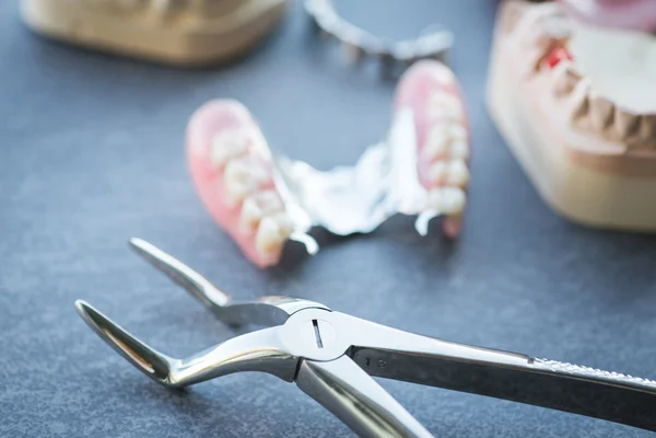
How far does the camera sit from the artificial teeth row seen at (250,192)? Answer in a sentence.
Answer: Its depth is about 30.9 centimetres.
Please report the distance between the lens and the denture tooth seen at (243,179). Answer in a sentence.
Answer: The camera is 31.0 centimetres from the denture tooth seen at (243,179).
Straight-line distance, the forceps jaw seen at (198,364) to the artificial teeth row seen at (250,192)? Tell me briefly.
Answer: roughly 5.1 centimetres
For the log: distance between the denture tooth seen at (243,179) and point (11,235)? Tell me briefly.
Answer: Straight line: 5.3 centimetres.
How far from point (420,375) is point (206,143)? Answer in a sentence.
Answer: It's about 8.3 centimetres.
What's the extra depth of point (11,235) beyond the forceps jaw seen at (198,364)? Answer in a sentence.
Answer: Point (11,235) sits 4.3 centimetres further back.
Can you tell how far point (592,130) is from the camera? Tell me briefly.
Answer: Looks like 31.6 centimetres.
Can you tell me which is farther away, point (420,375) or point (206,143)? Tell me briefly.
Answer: Point (206,143).
